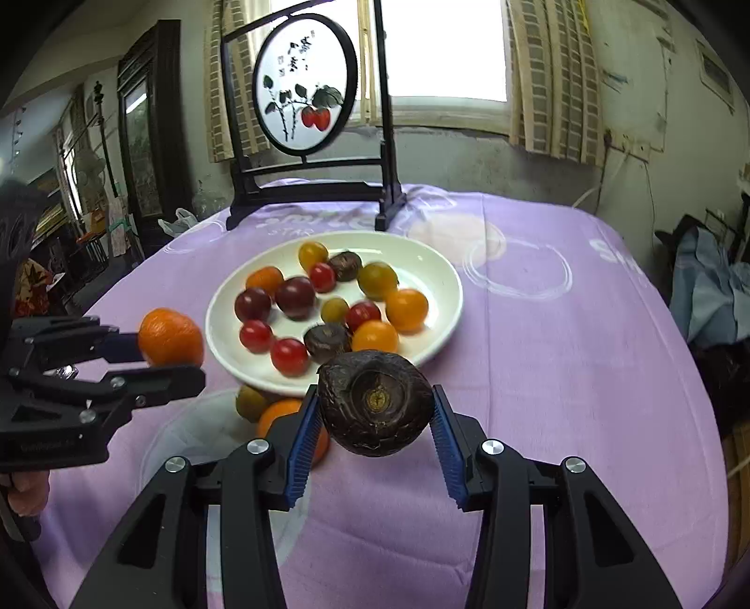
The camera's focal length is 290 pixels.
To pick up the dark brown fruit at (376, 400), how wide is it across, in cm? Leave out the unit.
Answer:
4.4
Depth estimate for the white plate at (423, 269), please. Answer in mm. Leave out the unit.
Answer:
324
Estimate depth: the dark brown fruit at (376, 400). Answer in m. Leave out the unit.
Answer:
0.105
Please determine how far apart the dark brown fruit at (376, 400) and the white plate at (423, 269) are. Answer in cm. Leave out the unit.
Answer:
24.2
